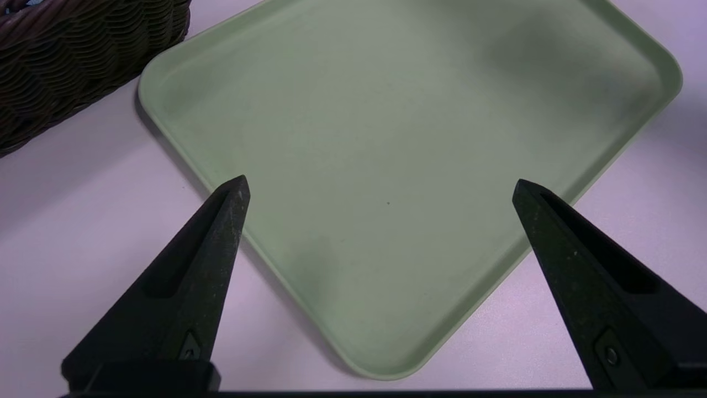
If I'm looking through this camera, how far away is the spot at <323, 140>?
Around 258mm.
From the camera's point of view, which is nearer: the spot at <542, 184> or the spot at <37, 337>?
It's the spot at <37, 337>.
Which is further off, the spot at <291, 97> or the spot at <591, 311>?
Looks like the spot at <291, 97>.
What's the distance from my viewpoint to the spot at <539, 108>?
291mm or so.
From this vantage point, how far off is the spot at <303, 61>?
I'd say 278mm.
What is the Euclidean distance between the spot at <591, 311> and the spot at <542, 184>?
Around 210mm, point to point.
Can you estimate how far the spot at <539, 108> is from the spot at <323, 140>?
181mm or so.
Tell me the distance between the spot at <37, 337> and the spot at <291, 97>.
About 214mm apart.
